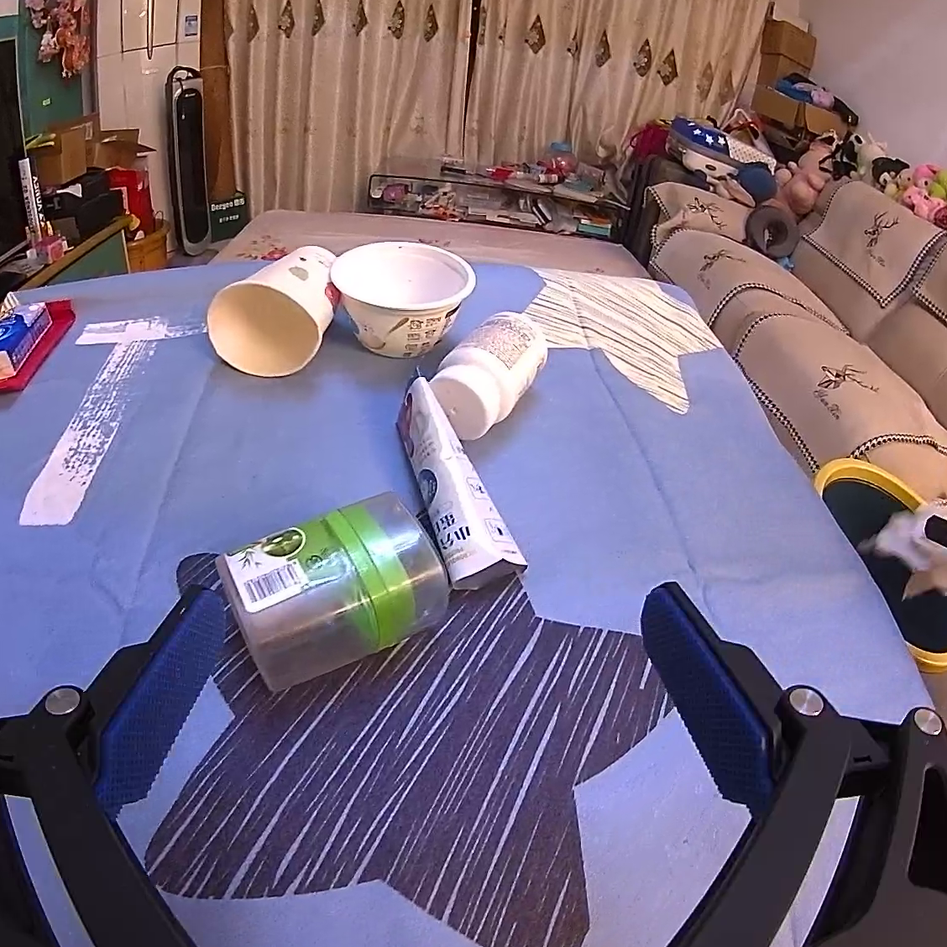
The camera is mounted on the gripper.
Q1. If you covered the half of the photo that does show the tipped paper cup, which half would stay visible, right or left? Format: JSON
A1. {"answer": "right"}

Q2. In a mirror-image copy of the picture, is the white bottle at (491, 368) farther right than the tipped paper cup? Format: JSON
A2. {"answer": "no"}

